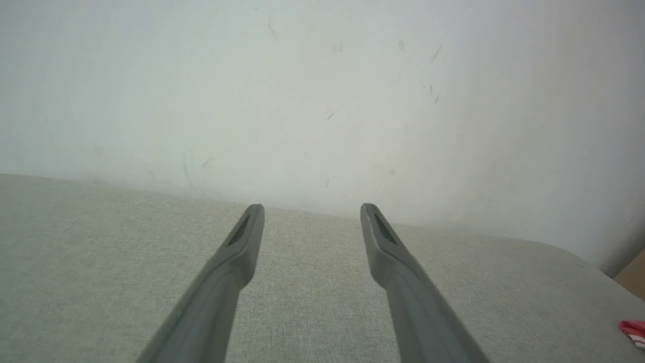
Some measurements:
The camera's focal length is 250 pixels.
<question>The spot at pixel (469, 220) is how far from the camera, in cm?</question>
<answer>It's 60 cm away.</answer>
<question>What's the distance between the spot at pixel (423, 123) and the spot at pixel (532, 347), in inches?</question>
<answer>Somewhere around 14 in.</answer>
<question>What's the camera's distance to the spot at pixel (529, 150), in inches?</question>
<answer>About 21 in from the camera.</answer>
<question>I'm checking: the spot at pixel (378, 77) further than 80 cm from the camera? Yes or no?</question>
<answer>no</answer>
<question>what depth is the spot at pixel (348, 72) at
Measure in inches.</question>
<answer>It's 16 in away.</answer>
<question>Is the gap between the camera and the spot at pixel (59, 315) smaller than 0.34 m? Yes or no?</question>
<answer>yes</answer>
